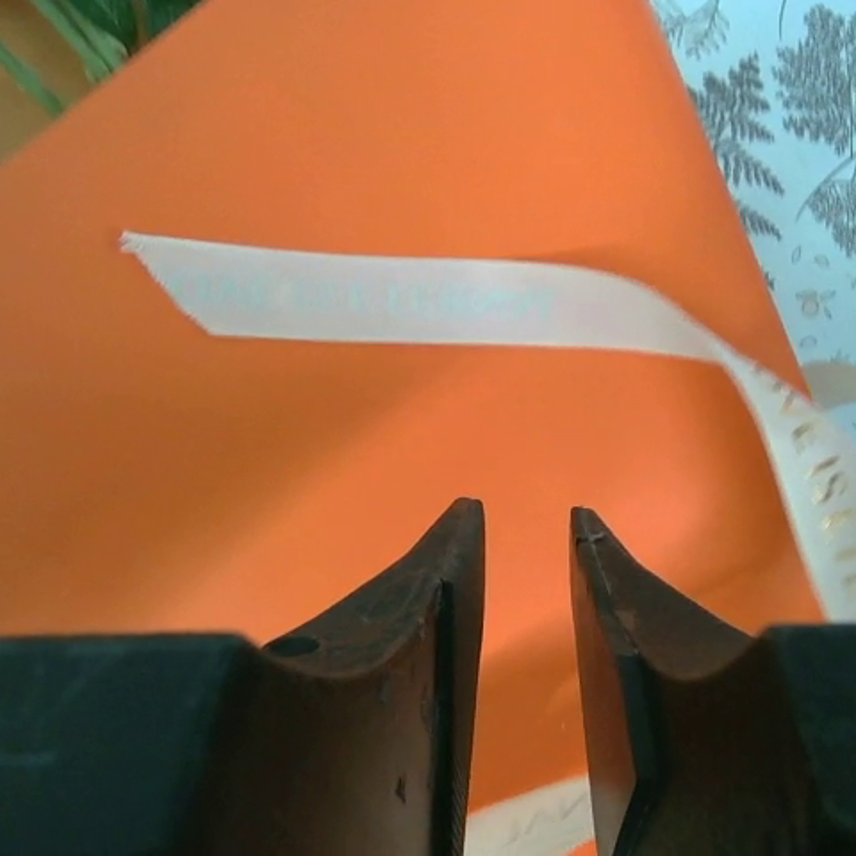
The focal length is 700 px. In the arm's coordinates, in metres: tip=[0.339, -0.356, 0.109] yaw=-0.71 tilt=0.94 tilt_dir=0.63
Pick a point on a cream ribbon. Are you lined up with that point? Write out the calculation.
Cream ribbon: at (254, 293)
Spot straight below the gripper: (466, 499)
Gap right in the image ≈ -0.061 m
Gap up in the image ≈ 0.057 m
Image right, in the arm's axes = (cos(yaw), sin(yaw)) = (cos(-0.71), sin(-0.71)) = (0.758, -0.652)
Image up, in the arm's axes = (-sin(yaw), cos(yaw)) = (0.652, 0.758)
Move = gap right × image right + gap up × image up = -0.061 × (0.758, -0.652) + 0.057 × (0.652, 0.758) = (-0.009, 0.083) m
New position = tip + move = (0.339, -0.356) + (-0.009, 0.083) = (0.330, -0.273) m
Distance to move = √((-0.009)² + 0.083²) = 0.083 m
Lined up (within 0.02 m)? 0.083 ≥ 0.02, so no
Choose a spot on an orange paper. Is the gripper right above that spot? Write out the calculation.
Orange paper: at (163, 477)
Spot straight below the gripper: (466, 499)
Gap right in the image ≈ -0.084 m
Gap up in the image ≈ 0.007 m
Image right, in the arm's axes = (cos(yaw), sin(yaw)) = (cos(-0.71), sin(-0.71)) = (0.758, -0.652)
Image up, in the arm's axes = (-sin(yaw), cos(yaw)) = (0.652, 0.758)
Move = gap right × image right + gap up × image up = -0.084 × (0.758, -0.652) + 0.007 × (0.652, 0.758) = (-0.059, 0.060) m
New position = tip + move = (0.339, -0.356) + (-0.059, 0.060) = (0.280, -0.296) m
Distance to move = √((-0.059)² + 0.060²) = 0.084 m
Lined up (within 0.02 m)? 0.084 ≥ 0.02, so no
